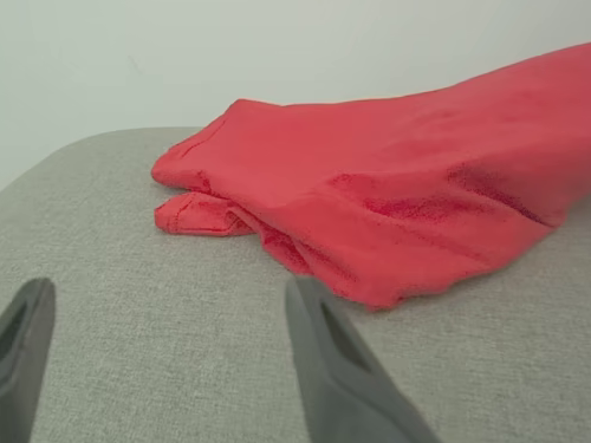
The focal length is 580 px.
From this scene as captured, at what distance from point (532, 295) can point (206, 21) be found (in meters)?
0.503

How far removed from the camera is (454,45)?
66.2 centimetres

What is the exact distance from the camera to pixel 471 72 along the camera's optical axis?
2.205 ft

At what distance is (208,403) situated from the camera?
0.794 feet

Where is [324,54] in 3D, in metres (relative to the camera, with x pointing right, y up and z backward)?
(0.028, 0.184, -0.679)

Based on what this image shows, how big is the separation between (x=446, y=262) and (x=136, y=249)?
0.173m

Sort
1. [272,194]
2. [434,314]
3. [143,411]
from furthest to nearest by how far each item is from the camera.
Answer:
1. [272,194]
2. [434,314]
3. [143,411]

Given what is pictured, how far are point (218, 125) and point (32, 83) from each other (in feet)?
1.259

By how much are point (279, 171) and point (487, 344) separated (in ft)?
0.504

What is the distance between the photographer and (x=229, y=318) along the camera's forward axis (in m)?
0.289

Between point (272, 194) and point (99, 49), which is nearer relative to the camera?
point (272, 194)

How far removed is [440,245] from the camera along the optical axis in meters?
0.301

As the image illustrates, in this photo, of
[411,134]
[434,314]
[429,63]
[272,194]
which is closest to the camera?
[434,314]

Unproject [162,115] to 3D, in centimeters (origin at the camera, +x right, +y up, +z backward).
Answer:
(-16.8, 13.6, -72.7)

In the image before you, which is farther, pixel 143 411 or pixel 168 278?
pixel 168 278

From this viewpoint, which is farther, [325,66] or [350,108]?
[325,66]

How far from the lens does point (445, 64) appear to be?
2.203ft

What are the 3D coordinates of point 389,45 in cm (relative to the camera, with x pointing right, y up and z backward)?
(9.5, 18.6, -66.8)

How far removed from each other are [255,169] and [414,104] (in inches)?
5.52

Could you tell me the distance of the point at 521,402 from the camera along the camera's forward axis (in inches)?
9.99

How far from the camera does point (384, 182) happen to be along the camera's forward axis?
30.8 cm

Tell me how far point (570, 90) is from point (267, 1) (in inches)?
14.99

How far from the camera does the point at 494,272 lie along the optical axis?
1.063 feet
